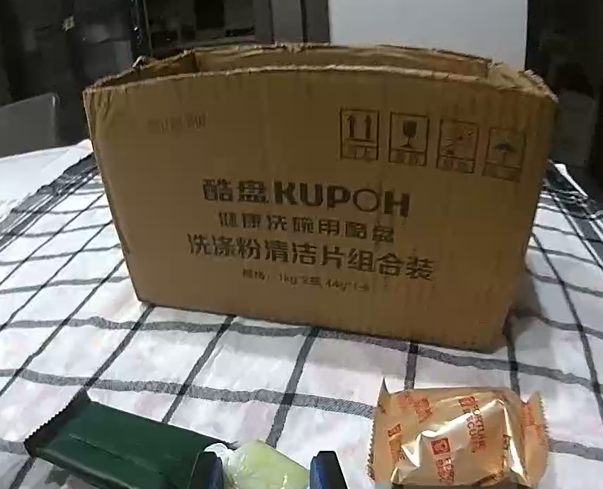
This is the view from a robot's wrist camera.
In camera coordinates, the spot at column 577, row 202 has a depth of 44.1 centimeters.
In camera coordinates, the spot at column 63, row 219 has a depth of 43.1 centimeters.
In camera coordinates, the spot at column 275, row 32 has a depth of 148.2 centimeters.
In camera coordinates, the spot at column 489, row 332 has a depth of 22.4 centimeters.
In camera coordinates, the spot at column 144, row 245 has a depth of 25.1 centimeters.
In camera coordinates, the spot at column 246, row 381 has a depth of 22.1 centimeters.
